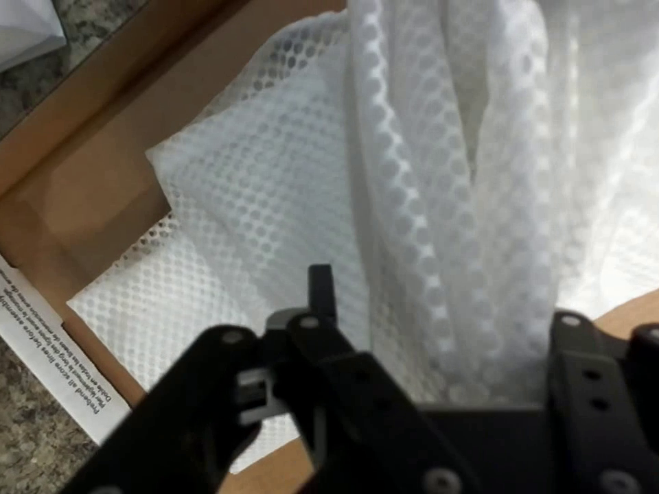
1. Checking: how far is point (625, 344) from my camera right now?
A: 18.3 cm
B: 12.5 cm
B: 12.5 cm
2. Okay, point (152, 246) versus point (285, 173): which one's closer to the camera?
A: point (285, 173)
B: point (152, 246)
A: point (285, 173)
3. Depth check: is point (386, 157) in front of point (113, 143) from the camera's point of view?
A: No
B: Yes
B: Yes
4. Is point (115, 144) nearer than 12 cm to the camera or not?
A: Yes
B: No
B: No
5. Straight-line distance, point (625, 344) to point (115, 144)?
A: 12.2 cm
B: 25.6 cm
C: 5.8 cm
B: 25.6 cm
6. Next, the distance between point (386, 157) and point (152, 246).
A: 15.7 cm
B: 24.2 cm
A: 15.7 cm
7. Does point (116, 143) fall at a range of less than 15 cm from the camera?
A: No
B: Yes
A: No
